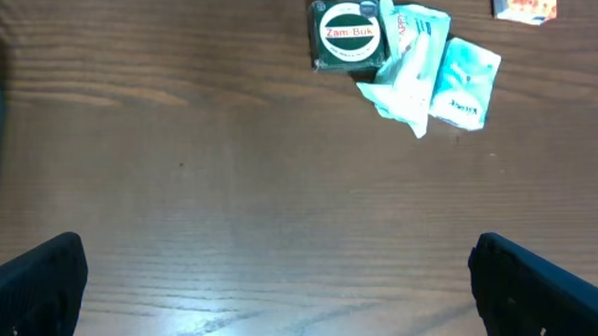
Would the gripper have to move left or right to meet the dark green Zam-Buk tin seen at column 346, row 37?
right
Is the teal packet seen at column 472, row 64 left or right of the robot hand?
right
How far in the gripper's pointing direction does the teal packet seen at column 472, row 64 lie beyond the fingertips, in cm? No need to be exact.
28
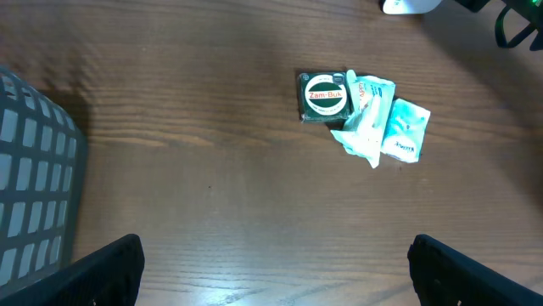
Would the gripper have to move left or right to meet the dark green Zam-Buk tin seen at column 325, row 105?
right
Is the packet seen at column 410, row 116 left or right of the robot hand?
right
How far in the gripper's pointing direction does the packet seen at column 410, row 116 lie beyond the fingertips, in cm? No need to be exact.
28
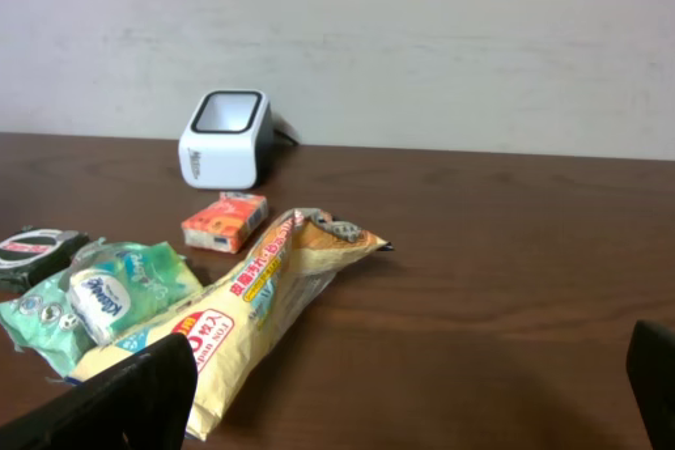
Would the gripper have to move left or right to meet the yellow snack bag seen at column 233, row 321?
left
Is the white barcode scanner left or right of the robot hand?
left
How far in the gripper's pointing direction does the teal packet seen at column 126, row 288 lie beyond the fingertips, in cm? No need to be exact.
17
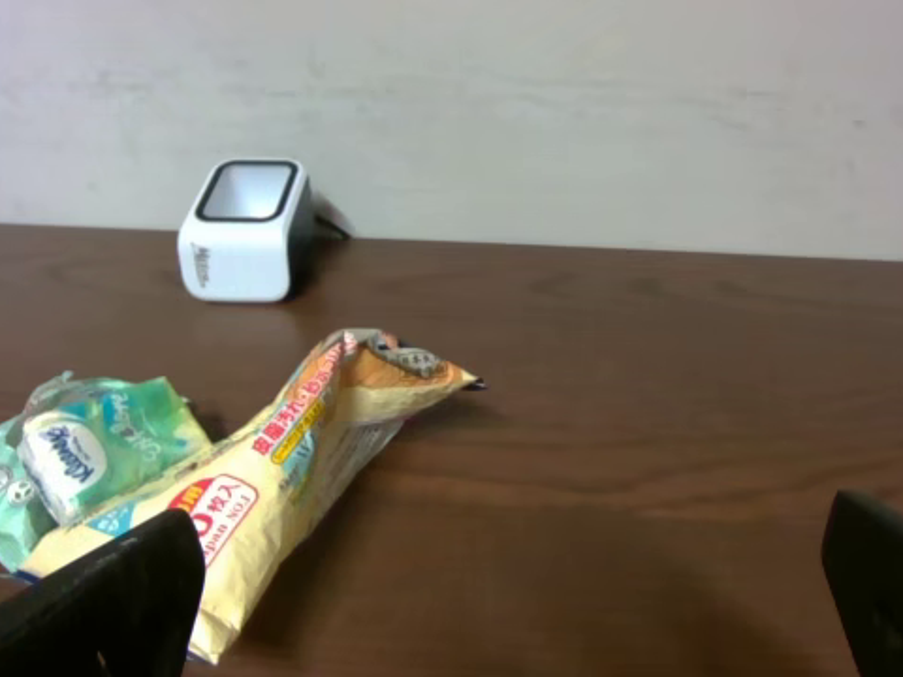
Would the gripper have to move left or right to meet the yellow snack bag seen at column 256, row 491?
left
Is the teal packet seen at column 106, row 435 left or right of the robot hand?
left
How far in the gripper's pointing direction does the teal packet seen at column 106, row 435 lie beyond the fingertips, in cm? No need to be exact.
17
